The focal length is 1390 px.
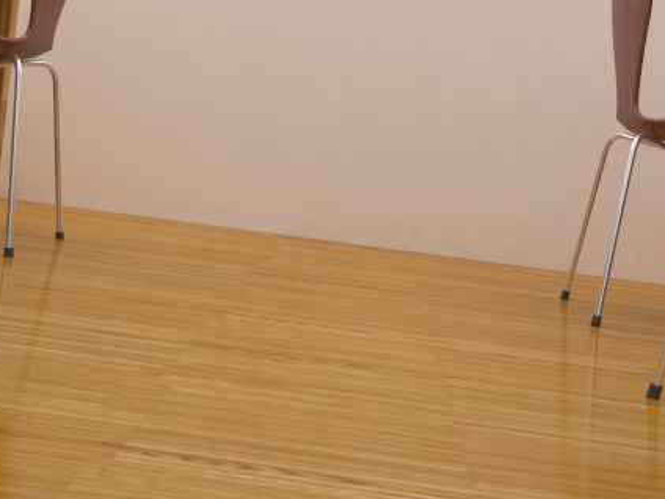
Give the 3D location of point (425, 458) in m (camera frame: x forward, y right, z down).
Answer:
(1.34, 0.09, 0.20)

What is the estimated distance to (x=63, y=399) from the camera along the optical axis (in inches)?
54.3

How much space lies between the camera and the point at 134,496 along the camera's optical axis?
3.53ft

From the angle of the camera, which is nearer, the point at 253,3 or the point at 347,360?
the point at 347,360

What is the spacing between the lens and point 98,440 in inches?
48.7

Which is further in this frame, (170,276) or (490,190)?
(490,190)

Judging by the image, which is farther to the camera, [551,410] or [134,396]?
[551,410]

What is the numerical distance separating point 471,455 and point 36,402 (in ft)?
1.40

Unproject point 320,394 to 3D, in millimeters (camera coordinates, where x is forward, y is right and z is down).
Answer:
(1582, -14, 163)

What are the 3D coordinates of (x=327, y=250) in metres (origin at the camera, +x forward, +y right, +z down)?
(3.40, -0.01, 0.00)

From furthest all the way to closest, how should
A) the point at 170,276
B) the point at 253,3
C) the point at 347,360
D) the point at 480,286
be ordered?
the point at 253,3
the point at 480,286
the point at 170,276
the point at 347,360

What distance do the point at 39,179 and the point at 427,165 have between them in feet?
3.40

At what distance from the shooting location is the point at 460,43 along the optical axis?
3640mm

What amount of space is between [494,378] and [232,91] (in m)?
1.97

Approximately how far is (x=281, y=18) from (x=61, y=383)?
91.5 inches

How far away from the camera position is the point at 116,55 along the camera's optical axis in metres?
3.67

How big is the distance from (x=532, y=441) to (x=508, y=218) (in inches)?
87.7

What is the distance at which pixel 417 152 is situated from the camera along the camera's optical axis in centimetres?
367

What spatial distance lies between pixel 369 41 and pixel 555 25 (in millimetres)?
487

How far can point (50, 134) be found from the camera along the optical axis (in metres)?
3.69

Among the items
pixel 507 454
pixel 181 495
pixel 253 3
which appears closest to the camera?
pixel 181 495

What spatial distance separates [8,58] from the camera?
2.52 m

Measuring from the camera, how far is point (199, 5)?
144 inches
